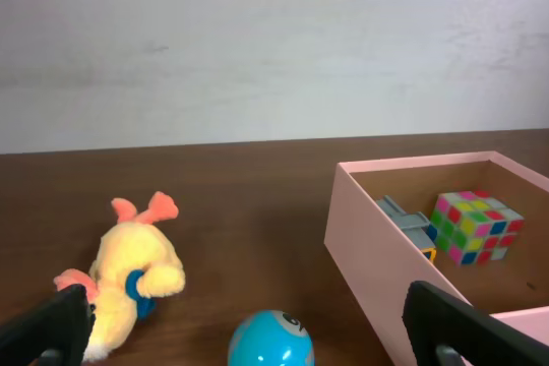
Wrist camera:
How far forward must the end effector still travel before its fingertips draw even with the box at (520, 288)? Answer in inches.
7.0
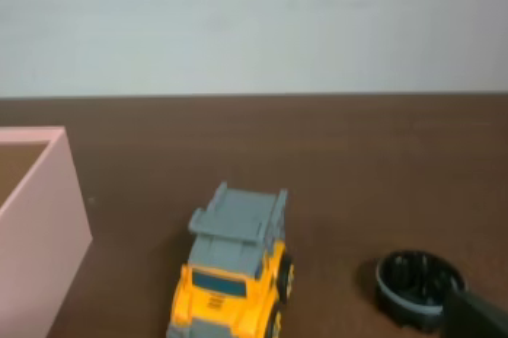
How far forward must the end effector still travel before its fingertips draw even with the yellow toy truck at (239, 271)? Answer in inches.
5.3
